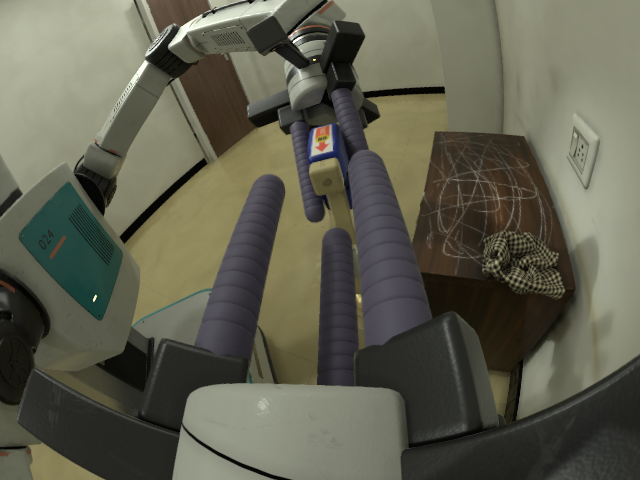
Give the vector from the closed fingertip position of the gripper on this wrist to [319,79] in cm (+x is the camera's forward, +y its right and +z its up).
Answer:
(5.6, -0.3, 10.8)

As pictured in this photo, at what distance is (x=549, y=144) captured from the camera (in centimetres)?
45.0

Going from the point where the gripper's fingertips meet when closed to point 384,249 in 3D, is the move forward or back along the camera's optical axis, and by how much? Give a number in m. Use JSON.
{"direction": "back", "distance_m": 0.070}

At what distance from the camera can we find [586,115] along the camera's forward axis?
0.249 meters

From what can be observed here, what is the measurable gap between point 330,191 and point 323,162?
0.017 m

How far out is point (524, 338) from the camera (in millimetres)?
428

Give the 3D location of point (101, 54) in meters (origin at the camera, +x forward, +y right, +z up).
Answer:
(1.304, -1.814, 1.540)

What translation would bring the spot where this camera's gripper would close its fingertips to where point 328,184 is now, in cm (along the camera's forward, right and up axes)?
(1.1, 0.3, 0.7)

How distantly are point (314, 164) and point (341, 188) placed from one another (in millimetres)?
21

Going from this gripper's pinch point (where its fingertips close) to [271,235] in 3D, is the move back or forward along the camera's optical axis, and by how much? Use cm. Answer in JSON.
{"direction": "back", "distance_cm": 3.8}

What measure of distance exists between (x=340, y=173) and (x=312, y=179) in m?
0.016

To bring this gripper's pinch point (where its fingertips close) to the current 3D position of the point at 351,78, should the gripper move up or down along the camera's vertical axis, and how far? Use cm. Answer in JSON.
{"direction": "up", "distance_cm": 10.1}

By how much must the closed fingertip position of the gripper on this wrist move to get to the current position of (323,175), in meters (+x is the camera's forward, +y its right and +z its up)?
(0.008, 0.000, 0.012)

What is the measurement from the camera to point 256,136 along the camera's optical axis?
273.4 cm

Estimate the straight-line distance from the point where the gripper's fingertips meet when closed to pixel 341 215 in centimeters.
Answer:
4.9

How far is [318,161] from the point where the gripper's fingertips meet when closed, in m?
0.028

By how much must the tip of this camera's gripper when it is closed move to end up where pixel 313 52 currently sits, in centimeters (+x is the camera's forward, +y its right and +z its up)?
(6.1, -0.8, 14.4)

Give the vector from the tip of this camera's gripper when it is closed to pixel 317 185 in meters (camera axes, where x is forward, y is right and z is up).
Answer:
(0.013, -0.004, 0.007)

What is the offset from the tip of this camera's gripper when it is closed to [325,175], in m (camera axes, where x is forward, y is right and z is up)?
(0.008, 0.001, 0.012)

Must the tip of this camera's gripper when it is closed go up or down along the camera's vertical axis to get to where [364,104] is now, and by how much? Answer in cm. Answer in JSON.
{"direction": "up", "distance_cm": 11.8}
